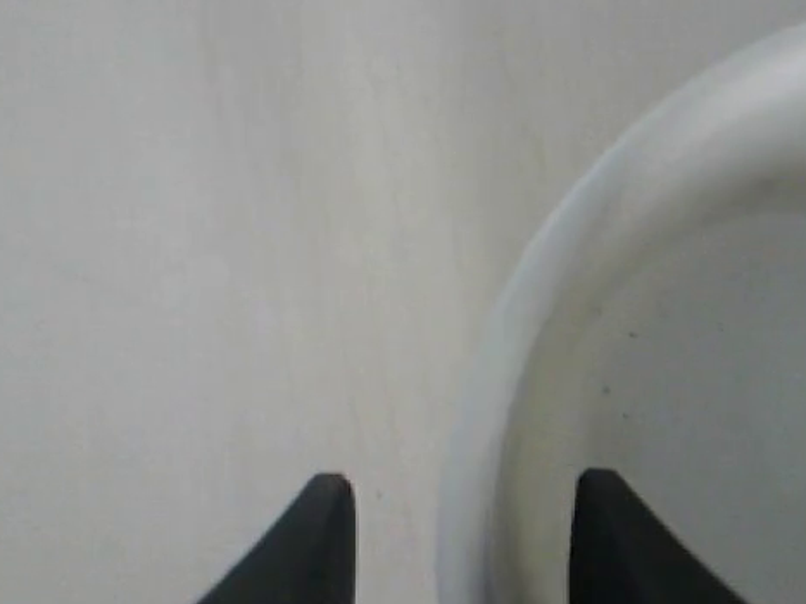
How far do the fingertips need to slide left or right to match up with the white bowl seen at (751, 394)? 0.052 metres right
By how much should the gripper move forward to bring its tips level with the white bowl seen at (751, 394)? 0.037 metres
